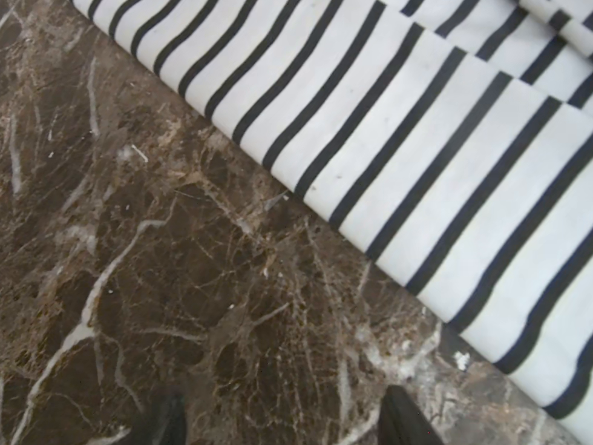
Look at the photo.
- Give the horizontal offset in the image from the fingertips to the striped cloth located at (518, 29). (in centimetres) No need to be exact.
- Right 9 cm.
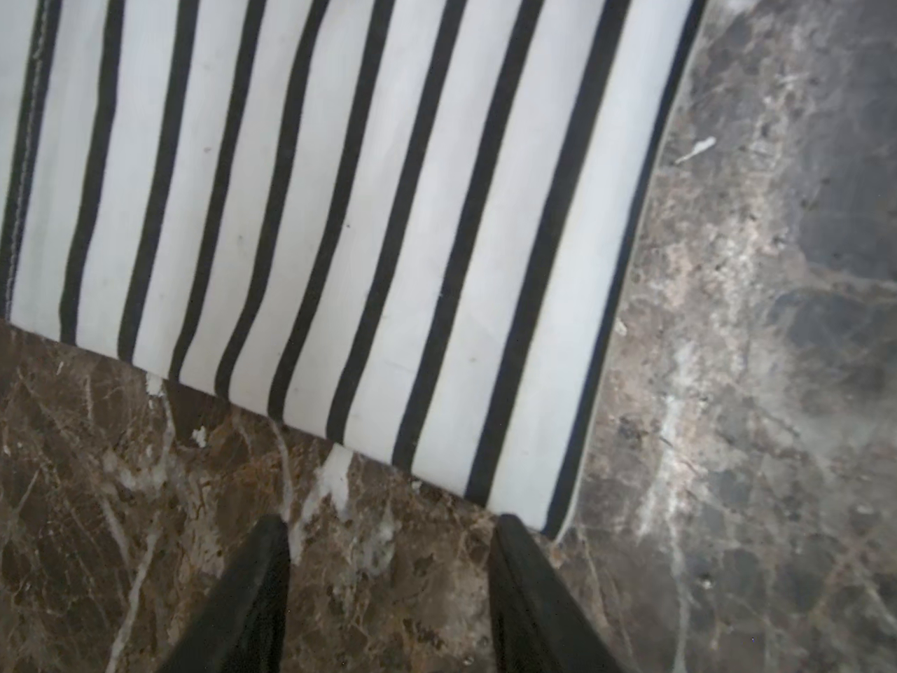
- Give the horizontal offset in the image from the fingertips to the striped cloth located at (279, 157). (in centimetres) No need to be exact.
- Left 3 cm.
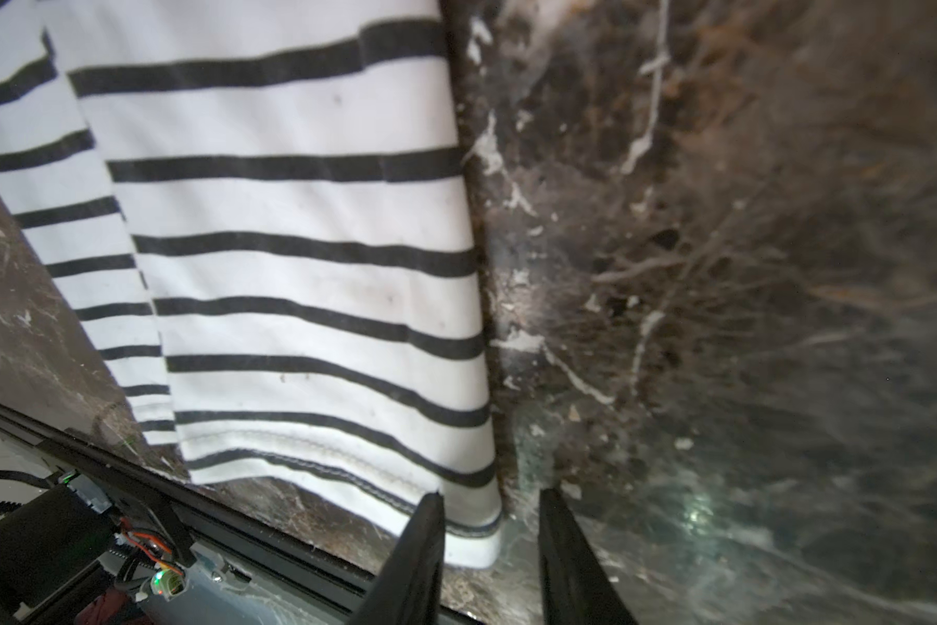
- Give the horizontal offset in the image from the fingertips to the striped cloth located at (230, 187). (in centimetres) No need to be exact.
- Left 6 cm.
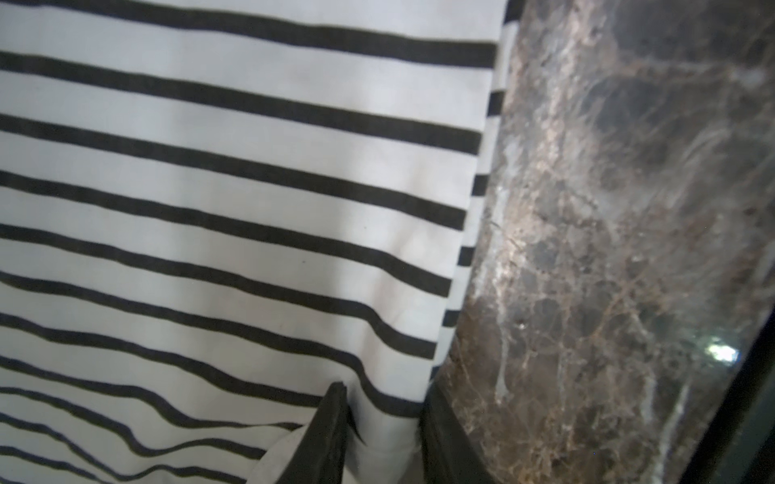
- Give the horizontal offset in the image from the fingertips to the striped cloth located at (243, 167). (in centimetres) No need to be exact.
- Left 4 cm.
